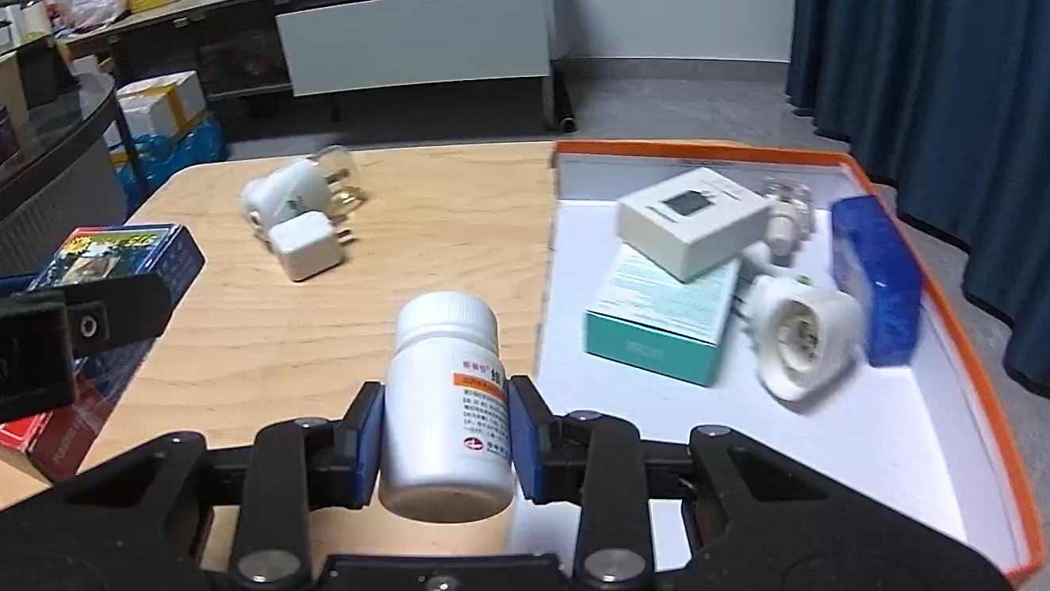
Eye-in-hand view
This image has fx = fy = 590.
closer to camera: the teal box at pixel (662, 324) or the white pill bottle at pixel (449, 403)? The white pill bottle
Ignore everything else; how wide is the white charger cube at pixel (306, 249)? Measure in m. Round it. 0.04m
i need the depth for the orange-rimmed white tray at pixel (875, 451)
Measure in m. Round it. 0.22m
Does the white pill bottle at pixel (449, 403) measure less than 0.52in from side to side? No
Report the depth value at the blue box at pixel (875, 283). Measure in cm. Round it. 24cm
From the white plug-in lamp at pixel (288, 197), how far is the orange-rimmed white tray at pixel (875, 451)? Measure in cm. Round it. 40cm
